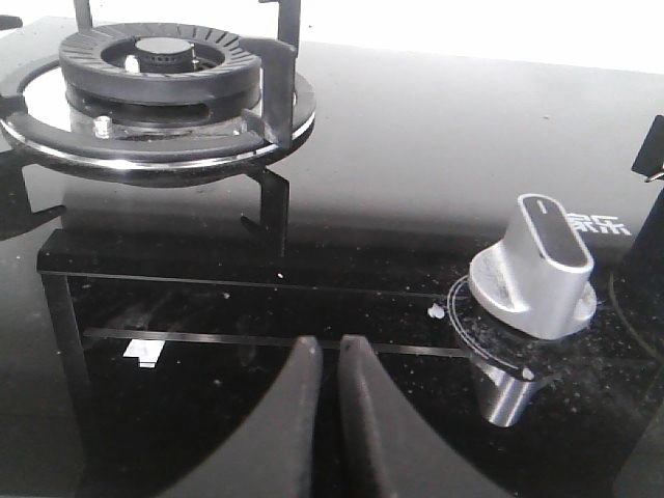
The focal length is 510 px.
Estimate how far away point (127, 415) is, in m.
0.151
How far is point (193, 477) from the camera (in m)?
0.066
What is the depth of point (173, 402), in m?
0.156
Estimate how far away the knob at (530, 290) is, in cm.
17.3
